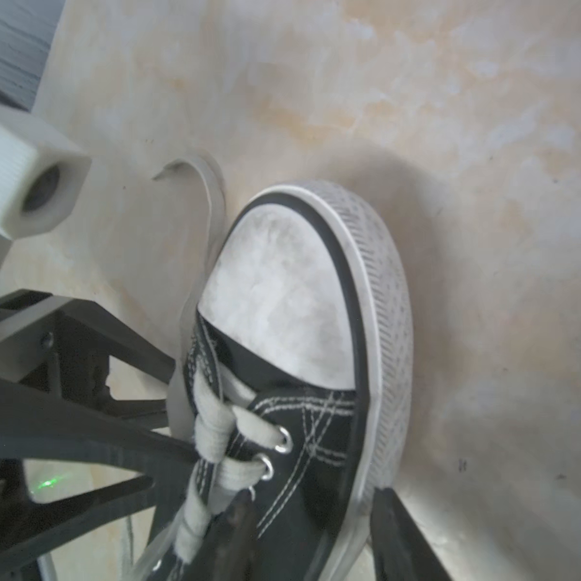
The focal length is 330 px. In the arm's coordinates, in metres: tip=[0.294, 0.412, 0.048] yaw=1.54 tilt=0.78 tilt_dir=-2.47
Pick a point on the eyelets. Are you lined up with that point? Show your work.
Eyelets: pixel (287, 443)
Spot straight below the gripper: (319, 493)
Offset right in the picture ~ -0.011 m
Offset up in the picture ~ 0.012 m
Picture right, in the arm's axes = (cos(yaw), sin(yaw)) = (cos(1.54), sin(1.54)) = (0.031, 1.000)
Picture up, in the arm's axes = (-sin(yaw), cos(yaw)) = (-1.000, 0.031)
Move = offset right * picture right + offset up * picture up = -0.011 * (0.031, 1.000) + 0.012 * (-1.000, 0.031) = (-0.012, -0.011) m
Target = tip + move = (0.294, 0.412) + (-0.012, -0.011) = (0.282, 0.401) m
Length of the move = sqrt((-0.012)**2 + (-0.011)**2) = 0.016 m
Lined up (within 0.02 m)? 0.016 < 0.02, so yes
